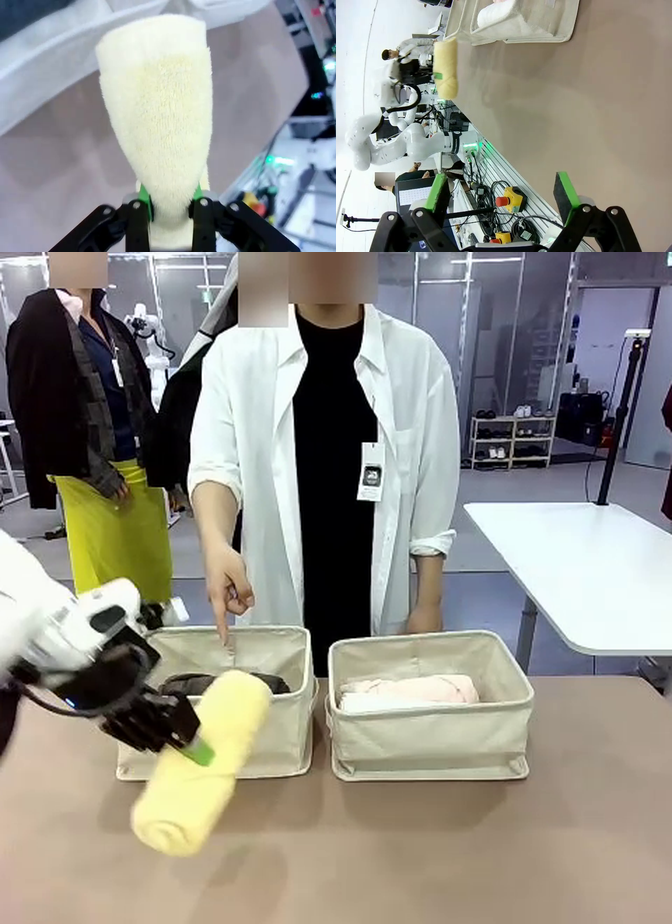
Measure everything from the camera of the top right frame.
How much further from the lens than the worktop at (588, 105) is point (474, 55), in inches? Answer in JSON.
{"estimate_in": 19.2}

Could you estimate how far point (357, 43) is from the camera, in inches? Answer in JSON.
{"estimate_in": 105.8}

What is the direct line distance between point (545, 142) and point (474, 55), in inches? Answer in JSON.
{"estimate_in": 22.5}

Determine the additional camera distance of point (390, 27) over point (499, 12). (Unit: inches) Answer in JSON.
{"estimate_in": 102.0}

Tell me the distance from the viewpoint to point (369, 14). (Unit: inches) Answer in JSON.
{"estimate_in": 101.2}

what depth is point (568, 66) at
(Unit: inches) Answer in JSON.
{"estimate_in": 13.0}

